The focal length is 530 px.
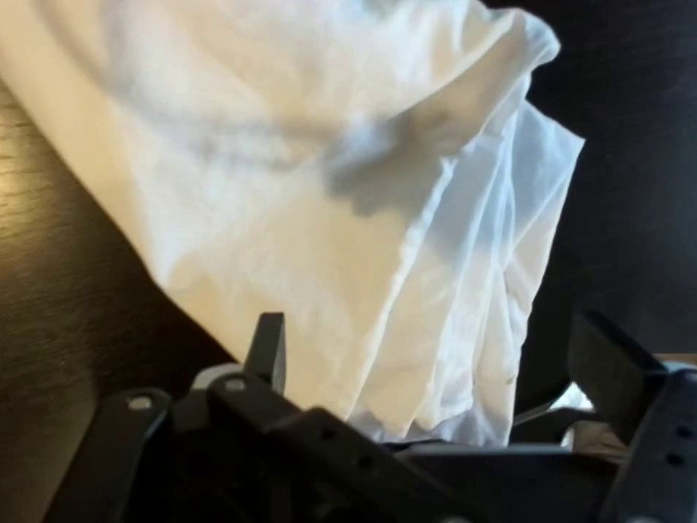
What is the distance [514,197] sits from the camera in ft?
1.013

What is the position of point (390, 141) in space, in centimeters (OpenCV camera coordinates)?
(2.1, -6.2, 27.8)

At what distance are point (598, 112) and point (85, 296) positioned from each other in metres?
0.307

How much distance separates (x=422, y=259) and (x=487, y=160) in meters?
0.063

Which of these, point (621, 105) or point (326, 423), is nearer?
point (326, 423)

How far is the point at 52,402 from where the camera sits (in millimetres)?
305

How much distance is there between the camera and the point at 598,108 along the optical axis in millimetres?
312

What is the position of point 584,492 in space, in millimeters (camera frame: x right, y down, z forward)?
(38, 37, 87)

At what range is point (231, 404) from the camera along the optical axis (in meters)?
0.107

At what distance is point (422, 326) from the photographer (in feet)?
0.989

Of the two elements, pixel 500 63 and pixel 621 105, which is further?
pixel 621 105

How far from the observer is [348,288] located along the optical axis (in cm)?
28.8

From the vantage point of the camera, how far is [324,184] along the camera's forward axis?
278 mm

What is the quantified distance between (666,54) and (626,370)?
25.5 centimetres

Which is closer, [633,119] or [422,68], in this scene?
[422,68]

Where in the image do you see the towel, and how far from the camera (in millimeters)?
[270, 196], 272 millimeters

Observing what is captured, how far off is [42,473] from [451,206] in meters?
0.295

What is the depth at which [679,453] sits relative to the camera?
0.288 ft
